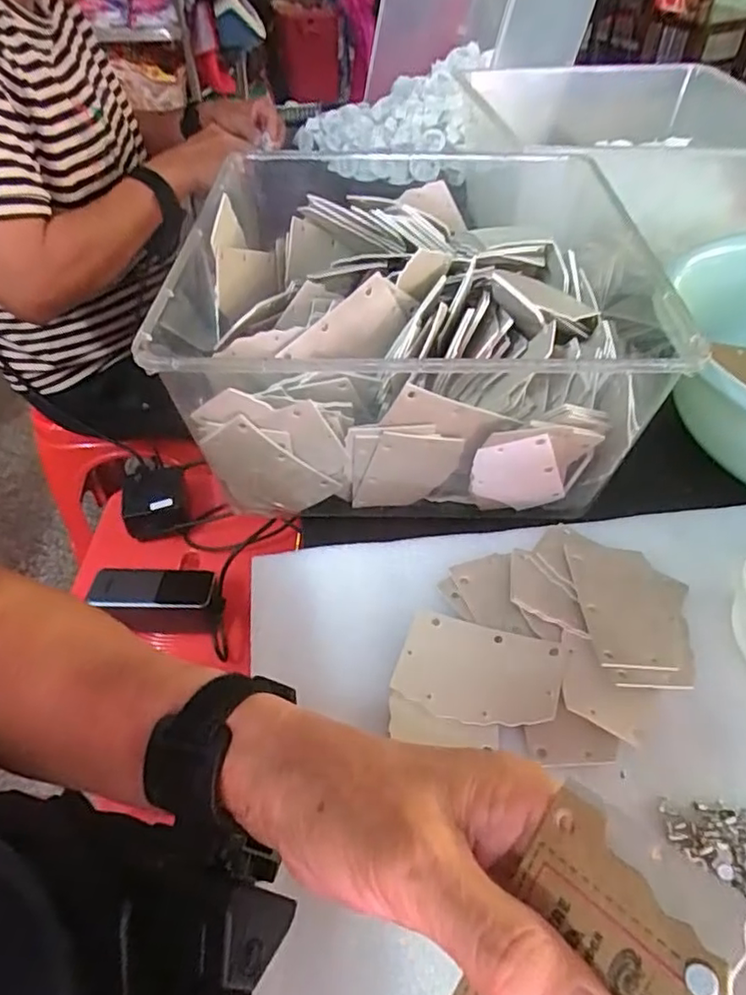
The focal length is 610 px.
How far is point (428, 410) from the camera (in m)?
0.390
